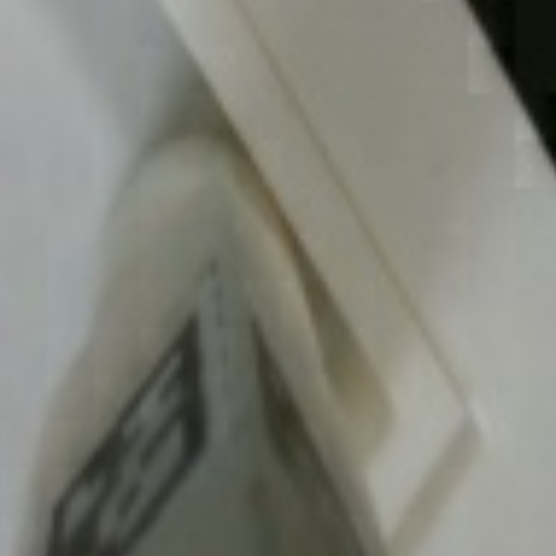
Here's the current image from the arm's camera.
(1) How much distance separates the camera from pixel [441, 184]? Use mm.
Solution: ~125 mm
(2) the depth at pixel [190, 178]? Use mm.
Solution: ~125 mm
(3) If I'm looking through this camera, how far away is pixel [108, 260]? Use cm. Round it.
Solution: ~14 cm
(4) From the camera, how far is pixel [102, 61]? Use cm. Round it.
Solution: ~14 cm
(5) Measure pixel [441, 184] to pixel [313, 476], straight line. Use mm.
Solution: ~44 mm
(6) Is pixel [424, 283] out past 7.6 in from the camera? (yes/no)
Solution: no
